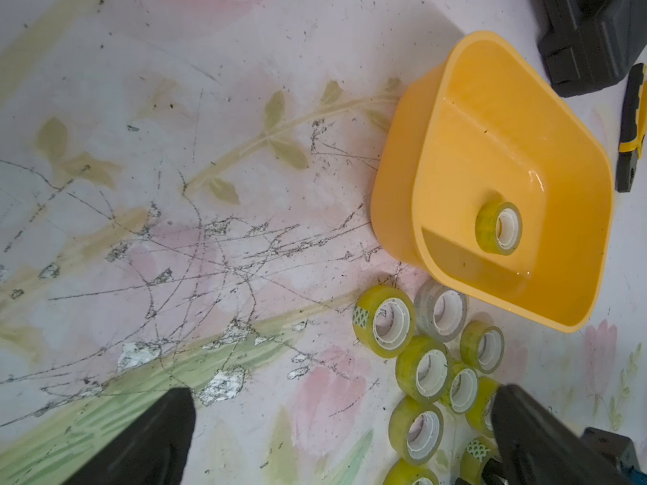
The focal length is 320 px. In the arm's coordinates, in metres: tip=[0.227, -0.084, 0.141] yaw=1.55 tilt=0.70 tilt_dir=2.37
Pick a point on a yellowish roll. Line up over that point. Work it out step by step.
Yellowish roll: at (385, 341)
Where the gripper would land: (247, 315)
Offset right in the image ≈ 0.099 m
Offset up in the image ≈ -0.027 m
Image right, in the arm's axes = (cos(yaw), sin(yaw)) = (cos(1.55), sin(1.55)) = (0.021, 1.000)
Image up, in the arm's axes = (-sin(yaw), cos(yaw)) = (-1.000, 0.021)
Move = offset right × image right + offset up × image up = 0.099 × (0.021, 1.000) + (-0.027) × (-1.000, 0.021) = (0.029, 0.098) m
Target = tip + move = (0.227, -0.084) + (0.029, 0.098) = (0.256, 0.014) m
Length of the move = √(0.029² + 0.098²) = 0.102 m
Lined up to begin with (within 0.02 m)? 0.102 ≥ 0.02, so no
